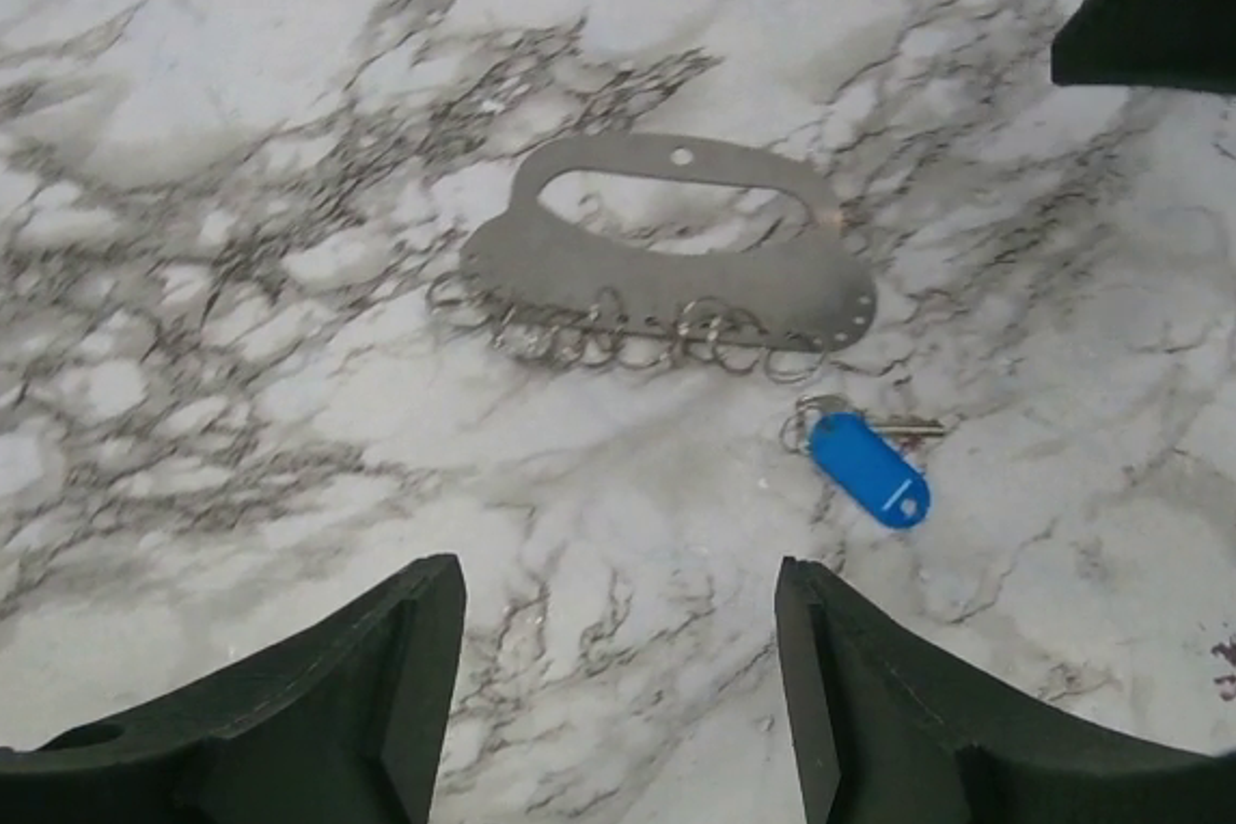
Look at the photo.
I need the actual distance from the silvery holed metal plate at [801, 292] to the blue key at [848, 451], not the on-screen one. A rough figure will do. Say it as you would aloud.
Six centimetres
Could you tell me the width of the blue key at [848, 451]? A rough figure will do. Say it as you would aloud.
Two centimetres
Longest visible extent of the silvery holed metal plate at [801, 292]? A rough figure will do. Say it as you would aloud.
Thirteen centimetres
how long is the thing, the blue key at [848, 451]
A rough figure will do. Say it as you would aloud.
Five centimetres
